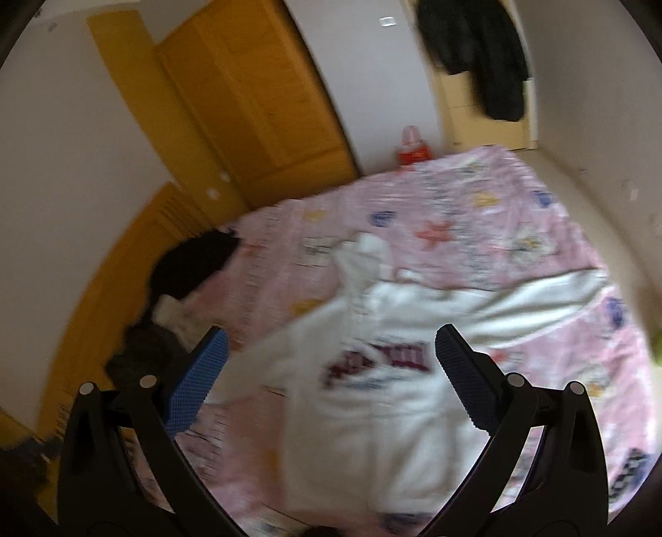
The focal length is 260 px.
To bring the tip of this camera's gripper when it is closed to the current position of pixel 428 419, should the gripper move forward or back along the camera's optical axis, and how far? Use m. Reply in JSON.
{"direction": "forward", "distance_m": 0.398}

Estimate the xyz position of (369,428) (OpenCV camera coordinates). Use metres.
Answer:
(0.101, 0.457, 0.569)

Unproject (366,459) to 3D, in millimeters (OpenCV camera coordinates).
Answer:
(90, 522, 504)

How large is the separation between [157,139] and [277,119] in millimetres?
935

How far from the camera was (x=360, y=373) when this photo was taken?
0.69 meters

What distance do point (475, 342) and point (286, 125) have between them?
1.85 m

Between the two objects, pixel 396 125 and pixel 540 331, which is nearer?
pixel 540 331

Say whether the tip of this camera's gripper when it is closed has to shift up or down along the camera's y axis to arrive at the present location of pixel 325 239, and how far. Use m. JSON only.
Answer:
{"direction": "up", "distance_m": 0.119}

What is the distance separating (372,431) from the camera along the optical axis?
557 millimetres

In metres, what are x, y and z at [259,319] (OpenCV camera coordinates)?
(-0.299, 0.260, 1.011)

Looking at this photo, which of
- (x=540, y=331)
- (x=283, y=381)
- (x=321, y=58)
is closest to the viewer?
(x=540, y=331)

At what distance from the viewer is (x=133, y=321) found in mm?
1016

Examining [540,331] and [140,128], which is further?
[140,128]

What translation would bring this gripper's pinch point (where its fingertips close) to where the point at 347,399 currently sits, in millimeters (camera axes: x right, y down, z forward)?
(44, 371, 523)

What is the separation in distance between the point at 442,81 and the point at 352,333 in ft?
6.46

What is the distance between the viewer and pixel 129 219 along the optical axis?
118.2 cm

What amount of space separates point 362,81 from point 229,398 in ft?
7.06

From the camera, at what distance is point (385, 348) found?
0.72 m

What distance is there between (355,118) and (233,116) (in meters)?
0.98

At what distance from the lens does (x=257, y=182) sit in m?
2.14

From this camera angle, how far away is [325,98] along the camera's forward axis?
5.706 feet

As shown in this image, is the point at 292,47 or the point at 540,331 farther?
the point at 292,47

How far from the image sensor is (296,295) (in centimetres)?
102.9

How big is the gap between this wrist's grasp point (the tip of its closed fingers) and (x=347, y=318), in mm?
738

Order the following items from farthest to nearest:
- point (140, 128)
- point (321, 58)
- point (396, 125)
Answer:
point (396, 125) > point (321, 58) > point (140, 128)

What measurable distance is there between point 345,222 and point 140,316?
3.835ft

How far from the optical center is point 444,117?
1.76 metres
